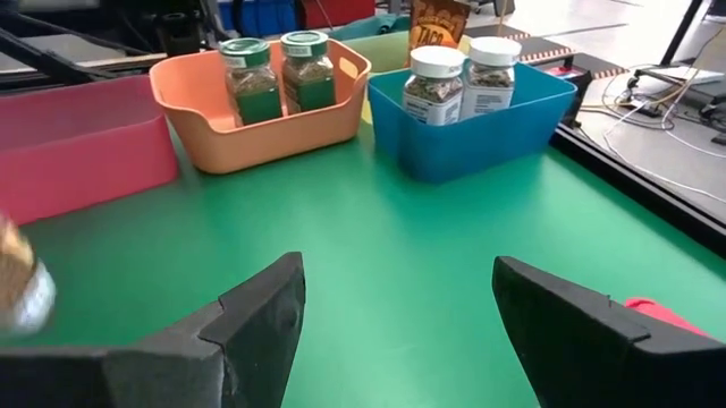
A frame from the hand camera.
[request] Is the orange tray @ (228, 147) closer to the image's right edge than to its left edge?
[reply] No.
[request] Which half of the picture would contain the part of the orange tray @ (228, 147), right or left, after a flip that keeps the top and bottom edges where they are?
[reply] Right.
